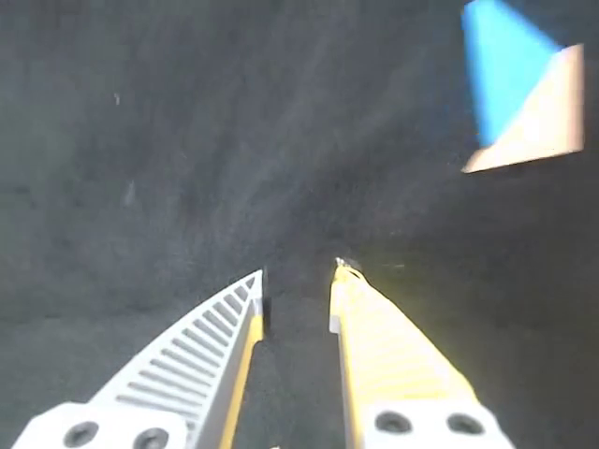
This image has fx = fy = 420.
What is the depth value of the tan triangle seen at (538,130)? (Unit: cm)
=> The camera is 16.2cm from the tan triangle seen at (538,130).
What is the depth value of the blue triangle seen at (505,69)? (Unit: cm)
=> The camera is 15.8cm from the blue triangle seen at (505,69).
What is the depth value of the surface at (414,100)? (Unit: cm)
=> The camera is 16.1cm from the surface at (414,100).
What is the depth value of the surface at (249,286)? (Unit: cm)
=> The camera is 11.9cm from the surface at (249,286).
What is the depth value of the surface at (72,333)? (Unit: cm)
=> The camera is 18.0cm from the surface at (72,333).
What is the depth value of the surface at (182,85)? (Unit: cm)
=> The camera is 15.7cm from the surface at (182,85).
